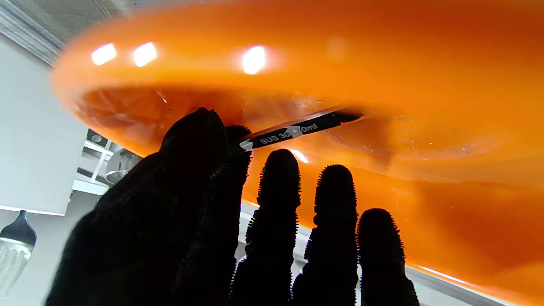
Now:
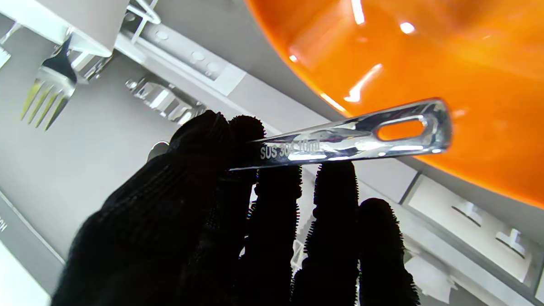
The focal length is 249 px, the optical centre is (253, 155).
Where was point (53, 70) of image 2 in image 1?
[10, 239]
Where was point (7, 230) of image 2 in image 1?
out of view
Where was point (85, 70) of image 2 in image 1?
hidden
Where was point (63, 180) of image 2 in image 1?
out of view
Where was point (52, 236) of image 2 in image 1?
out of view
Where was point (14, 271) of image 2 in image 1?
out of view
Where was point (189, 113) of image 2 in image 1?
hidden
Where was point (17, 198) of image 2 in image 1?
out of view
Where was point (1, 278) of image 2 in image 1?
out of view
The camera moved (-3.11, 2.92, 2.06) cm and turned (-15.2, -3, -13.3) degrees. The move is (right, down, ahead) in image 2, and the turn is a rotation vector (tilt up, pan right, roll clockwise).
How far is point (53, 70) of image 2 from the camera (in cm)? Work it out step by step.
Match in image 1: (10, 239)
Lens distortion: small
With the camera's turn undone = (10, 239) rotated by (15.2, 3, 13.3) degrees = (35, 117)
Parallax in y = 117 − 70 = 47 px
Pixels from centre = 117 − 155 = -38 px
Depth = (focal length × move down − pixels from centre × move ahead) ÷ parallax = (249 × 2.92 − (-38) × 2.06) ÷ 47 = (727.08 − (-78.28)) ÷ 47 = 805.36 ÷ 47 = 17.1 cm
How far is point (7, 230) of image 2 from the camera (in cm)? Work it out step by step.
Match in image 1: out of view, so can't triangulate
Depth ≈ 41.7 cm
